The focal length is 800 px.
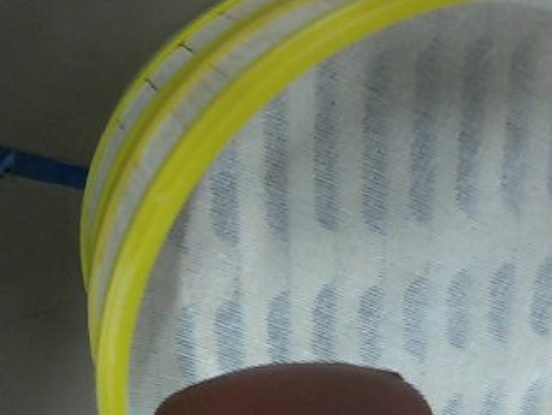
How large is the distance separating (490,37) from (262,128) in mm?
75

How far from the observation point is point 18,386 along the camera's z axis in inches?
13.21

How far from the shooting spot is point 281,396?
6.21 inches

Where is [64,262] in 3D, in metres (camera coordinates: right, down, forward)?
(-0.087, 0.023, 0.325)

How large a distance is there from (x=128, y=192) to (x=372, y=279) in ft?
0.284

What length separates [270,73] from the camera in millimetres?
205

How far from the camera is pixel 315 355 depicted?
0.871ft

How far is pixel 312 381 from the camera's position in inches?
6.43

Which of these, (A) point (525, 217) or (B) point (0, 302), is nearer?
(A) point (525, 217)

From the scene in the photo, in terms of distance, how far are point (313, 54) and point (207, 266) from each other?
0.074m

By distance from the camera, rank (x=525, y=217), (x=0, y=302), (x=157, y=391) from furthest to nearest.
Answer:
(x=0, y=302)
(x=525, y=217)
(x=157, y=391)

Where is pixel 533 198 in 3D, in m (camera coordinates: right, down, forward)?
(0.086, -0.003, 0.270)

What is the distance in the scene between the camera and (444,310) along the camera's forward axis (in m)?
0.274

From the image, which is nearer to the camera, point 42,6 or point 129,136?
point 129,136

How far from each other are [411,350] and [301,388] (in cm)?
12.3

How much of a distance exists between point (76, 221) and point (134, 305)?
12.3 centimetres

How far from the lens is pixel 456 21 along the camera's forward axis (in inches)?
9.51

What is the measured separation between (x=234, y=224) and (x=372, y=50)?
65mm

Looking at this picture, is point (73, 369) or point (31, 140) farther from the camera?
point (73, 369)

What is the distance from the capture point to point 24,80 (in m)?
0.301

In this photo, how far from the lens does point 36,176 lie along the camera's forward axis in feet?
1.022

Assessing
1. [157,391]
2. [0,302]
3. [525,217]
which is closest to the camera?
[157,391]

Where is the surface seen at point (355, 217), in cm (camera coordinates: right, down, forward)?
(2.5, 0.3, 25.7)
